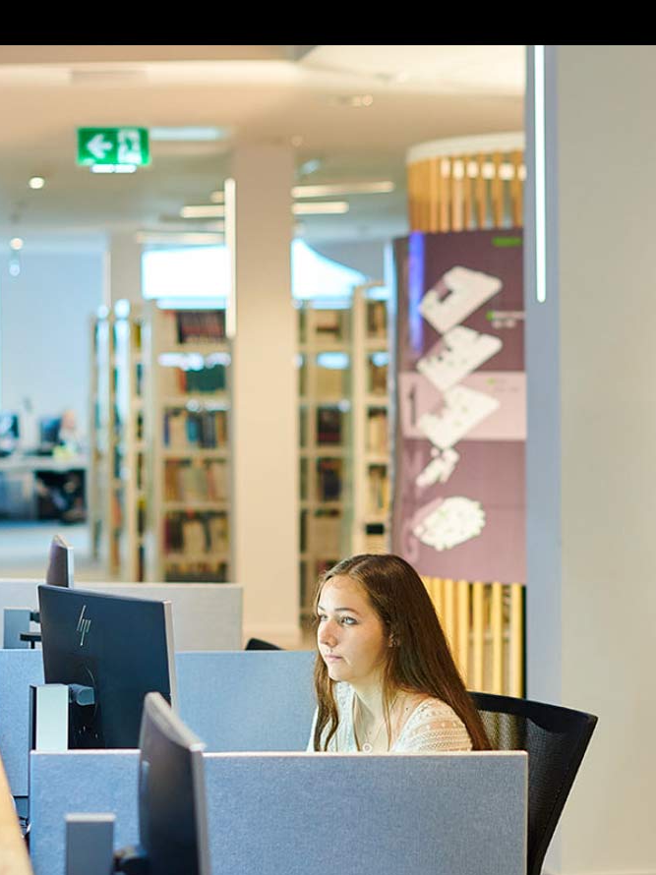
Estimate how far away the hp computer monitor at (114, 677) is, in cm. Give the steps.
Endpoints: (103, 592), (103, 748)
Real size: about 26.2 cm
Apparent size = 748 - 592 = 156 px
Focal length: about 1920 px
Depth = focal length * real size / apparent size = 1920 * 26.2 / 156 = 322.5 cm
